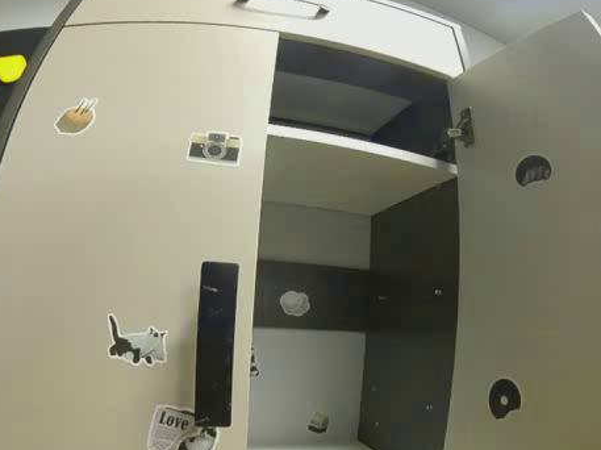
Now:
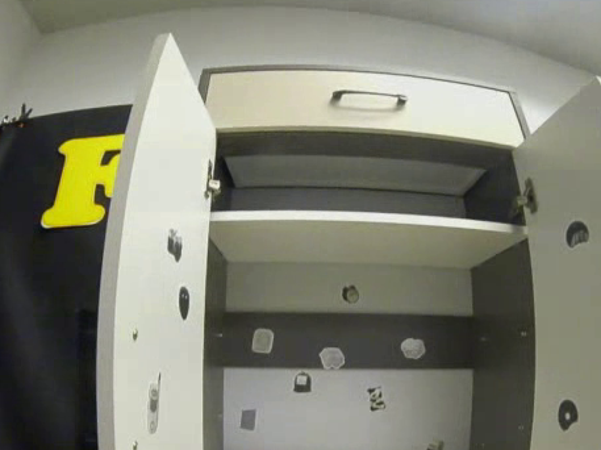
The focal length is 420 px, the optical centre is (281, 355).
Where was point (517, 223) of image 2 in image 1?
[444, 159]
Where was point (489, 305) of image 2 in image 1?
[393, 259]
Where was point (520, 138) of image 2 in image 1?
[458, 69]
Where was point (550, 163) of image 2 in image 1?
[502, 92]
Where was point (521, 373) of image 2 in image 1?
[434, 340]
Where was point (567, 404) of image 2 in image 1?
[504, 385]
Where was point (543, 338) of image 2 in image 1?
[471, 298]
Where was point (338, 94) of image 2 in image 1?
out of view
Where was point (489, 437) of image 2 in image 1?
[386, 416]
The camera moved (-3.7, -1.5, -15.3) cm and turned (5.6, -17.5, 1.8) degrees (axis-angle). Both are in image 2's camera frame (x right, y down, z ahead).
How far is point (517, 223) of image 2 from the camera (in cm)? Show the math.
Same point in image 1: (444, 159)
Lens distortion: too large to triangulate
Depth by eye ≈ 55.5 cm
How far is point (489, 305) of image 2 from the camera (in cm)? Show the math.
Same point in image 1: (393, 259)
Lens distortion: too large to triangulate
Depth by eye ≈ 70.9 cm
